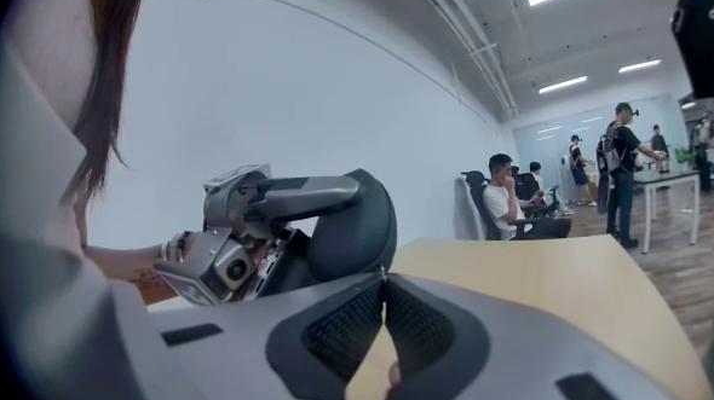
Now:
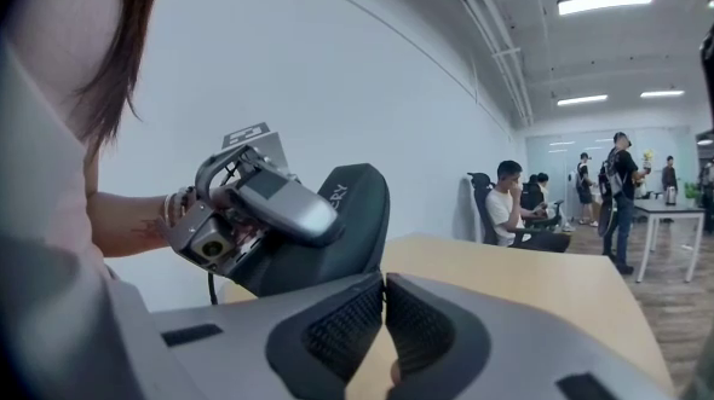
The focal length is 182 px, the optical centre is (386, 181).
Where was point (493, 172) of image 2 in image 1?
[485, 168]
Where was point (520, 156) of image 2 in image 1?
[510, 148]
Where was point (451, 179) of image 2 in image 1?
[446, 180]
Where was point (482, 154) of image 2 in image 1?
[471, 150]
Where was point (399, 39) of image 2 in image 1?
[378, 51]
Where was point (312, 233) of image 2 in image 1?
moved
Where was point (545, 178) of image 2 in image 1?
[537, 166]
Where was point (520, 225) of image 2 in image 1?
[521, 216]
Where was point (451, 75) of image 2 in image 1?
[433, 79]
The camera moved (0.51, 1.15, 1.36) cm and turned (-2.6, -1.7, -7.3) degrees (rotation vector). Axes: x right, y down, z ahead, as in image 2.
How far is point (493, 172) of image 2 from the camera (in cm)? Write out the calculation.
In image 1: (485, 168)
Lens distortion: too large to triangulate
Estimated depth ~ 242.0 cm
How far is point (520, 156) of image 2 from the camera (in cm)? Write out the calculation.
In image 1: (510, 148)
Lens distortion: too large to triangulate
Estimated depth ~ 414.6 cm
